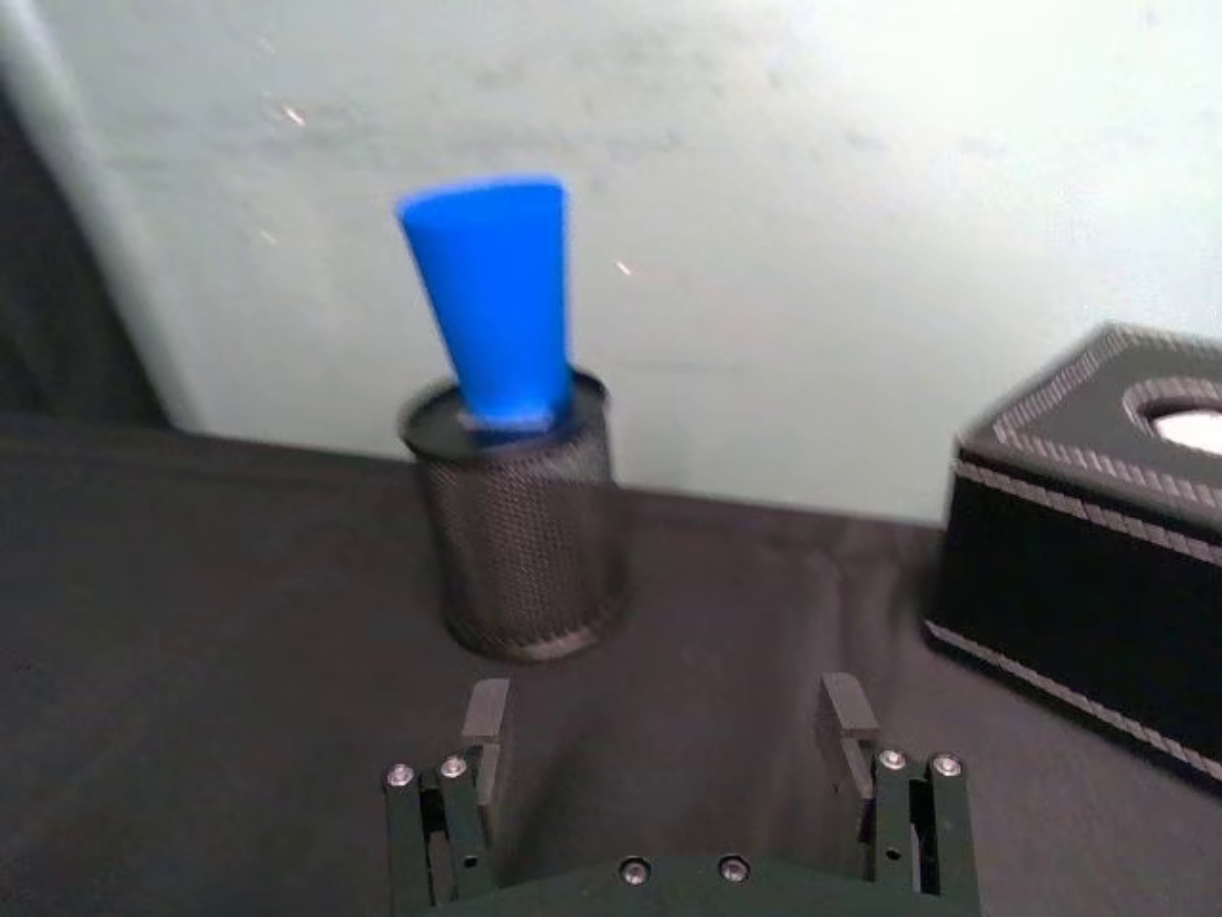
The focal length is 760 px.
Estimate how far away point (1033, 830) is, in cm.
22.7
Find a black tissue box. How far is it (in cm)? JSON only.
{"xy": [1079, 581], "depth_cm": 23.4}
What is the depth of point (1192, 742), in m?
0.228
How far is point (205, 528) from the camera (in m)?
0.432
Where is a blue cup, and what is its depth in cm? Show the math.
Pixel: (485, 239)
Edges: (431, 306), (565, 302)
Apparent size = sqrt((565 - 431)^2 + (306 - 302)^2) = 134 px
True size: about 4.9 cm
Depth = focal length * true size / apparent size = 760 * 4.9 / 134 = 27.8 cm
